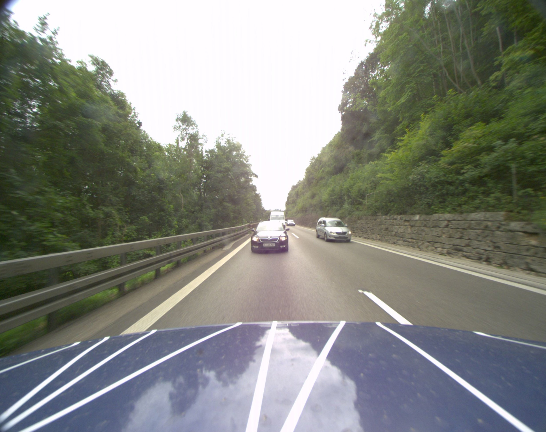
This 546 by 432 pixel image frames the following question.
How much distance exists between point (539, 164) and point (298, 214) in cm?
5453

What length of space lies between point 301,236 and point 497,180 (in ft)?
38.6

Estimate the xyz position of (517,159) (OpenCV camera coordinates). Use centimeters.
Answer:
(752, -172, 611)

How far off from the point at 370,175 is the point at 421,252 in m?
9.89

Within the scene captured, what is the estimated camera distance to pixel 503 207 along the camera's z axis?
20.6 feet

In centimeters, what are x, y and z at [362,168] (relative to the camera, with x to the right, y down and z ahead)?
(917, -481, 2062)

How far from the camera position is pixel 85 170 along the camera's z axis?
1034 centimetres

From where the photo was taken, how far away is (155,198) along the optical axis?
13.1 metres

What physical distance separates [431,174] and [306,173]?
69.7m

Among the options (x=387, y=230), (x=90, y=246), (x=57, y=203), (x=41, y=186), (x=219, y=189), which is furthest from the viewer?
(x=219, y=189)

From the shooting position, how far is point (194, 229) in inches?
831

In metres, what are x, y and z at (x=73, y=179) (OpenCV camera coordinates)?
(-9.58, -1.73, 9.83)

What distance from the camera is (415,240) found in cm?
948

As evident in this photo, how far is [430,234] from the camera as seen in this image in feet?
28.3

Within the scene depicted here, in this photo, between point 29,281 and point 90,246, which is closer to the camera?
point 29,281

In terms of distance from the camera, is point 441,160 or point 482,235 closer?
point 482,235

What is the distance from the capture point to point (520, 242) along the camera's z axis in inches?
215

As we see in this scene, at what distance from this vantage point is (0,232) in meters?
6.04

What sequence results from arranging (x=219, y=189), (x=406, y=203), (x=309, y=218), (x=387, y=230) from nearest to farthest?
(x=406, y=203) → (x=387, y=230) → (x=219, y=189) → (x=309, y=218)

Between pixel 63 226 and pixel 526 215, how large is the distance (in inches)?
629

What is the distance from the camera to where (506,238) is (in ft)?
19.1

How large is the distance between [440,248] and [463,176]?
355 centimetres

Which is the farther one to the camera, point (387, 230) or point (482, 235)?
point (387, 230)
